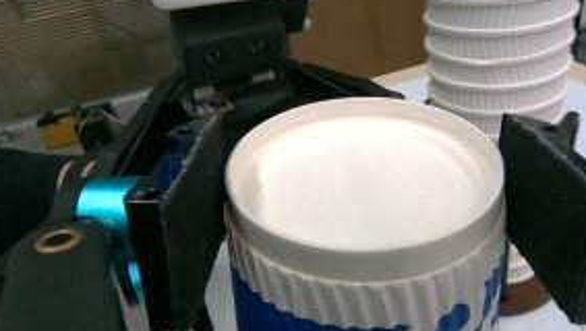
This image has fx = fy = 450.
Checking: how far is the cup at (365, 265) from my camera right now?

7.6 cm

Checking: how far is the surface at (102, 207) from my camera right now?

8.2 cm

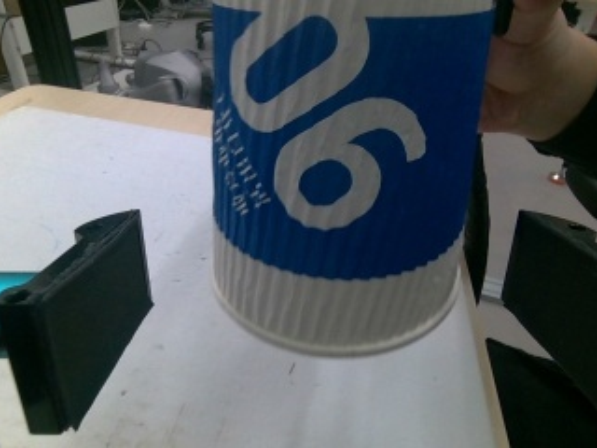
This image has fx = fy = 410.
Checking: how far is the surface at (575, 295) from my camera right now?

8.1 cm

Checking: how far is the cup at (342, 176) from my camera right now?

8.2 cm

